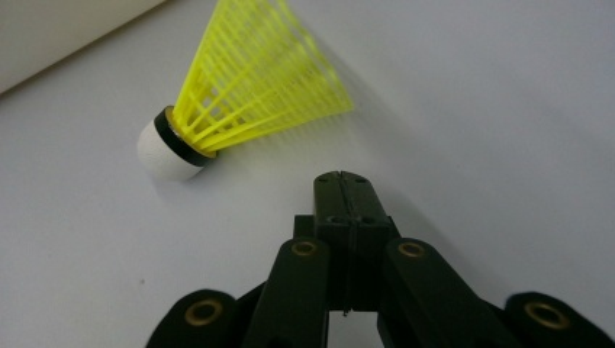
more distant: point x=412, y=242 or point x=476, y=70 = Point x=476, y=70.
estimated depth of point x=225, y=229 = 12.9cm.
direct distance point x=412, y=242–point x=122, y=73 = 16.6cm.
depth to point x=160, y=137 = 13.0cm.
distance from camera to point x=506, y=83 = 13.8cm.
farther of point x=122, y=73 and point x=421, y=209 = Point x=122, y=73.
